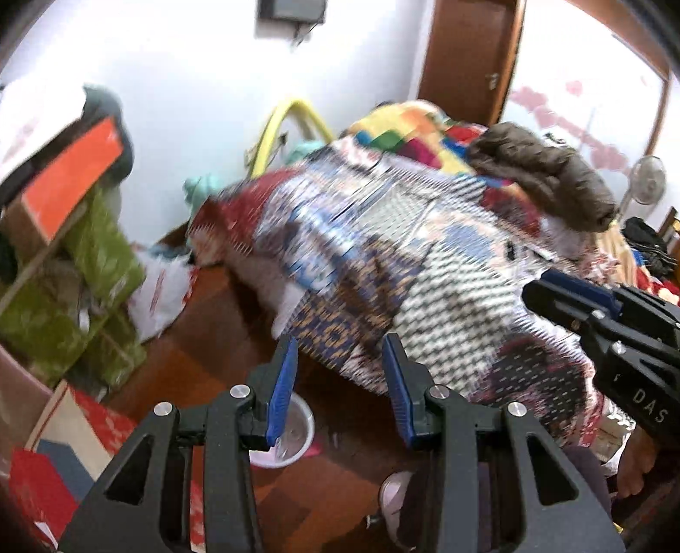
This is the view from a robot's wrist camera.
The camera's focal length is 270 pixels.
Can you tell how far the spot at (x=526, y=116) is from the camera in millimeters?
approx. 1485 millimetres

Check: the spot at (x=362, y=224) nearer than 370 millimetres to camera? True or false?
false

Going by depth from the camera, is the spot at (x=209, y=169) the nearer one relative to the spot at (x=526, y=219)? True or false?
false

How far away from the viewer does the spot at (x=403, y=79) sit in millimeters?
approx. 2169 millimetres

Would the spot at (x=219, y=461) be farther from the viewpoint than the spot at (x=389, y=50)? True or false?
false

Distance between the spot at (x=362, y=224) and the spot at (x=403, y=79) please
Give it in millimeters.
approx. 2648 millimetres

